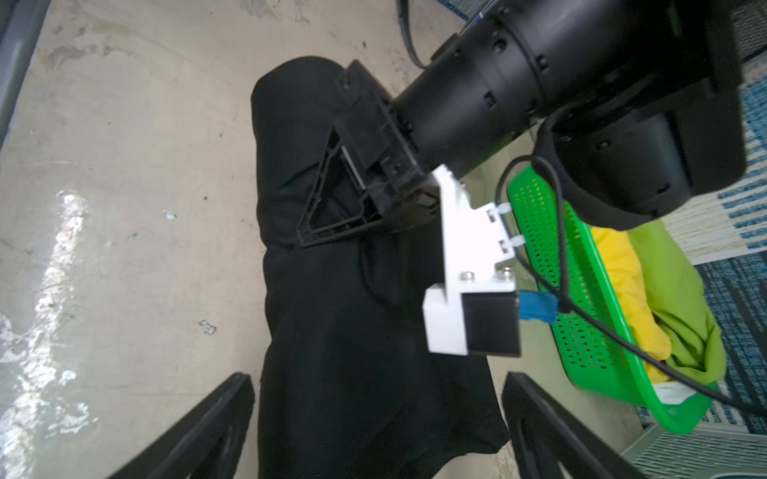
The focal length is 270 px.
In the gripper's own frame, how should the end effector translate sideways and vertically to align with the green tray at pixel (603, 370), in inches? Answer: right 10.5 in / down 7.4 in
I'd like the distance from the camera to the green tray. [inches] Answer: 12.7 in
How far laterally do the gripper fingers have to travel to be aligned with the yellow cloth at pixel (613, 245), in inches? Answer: right 11.3 in
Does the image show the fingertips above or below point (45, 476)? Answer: above
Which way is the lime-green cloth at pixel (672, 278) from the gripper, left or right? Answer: right
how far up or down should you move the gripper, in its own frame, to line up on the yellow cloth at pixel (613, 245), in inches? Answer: down 2.6 in
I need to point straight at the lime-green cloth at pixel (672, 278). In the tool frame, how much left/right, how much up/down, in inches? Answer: right 14.6 in / down 4.2 in
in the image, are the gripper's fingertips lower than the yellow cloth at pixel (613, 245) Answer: yes
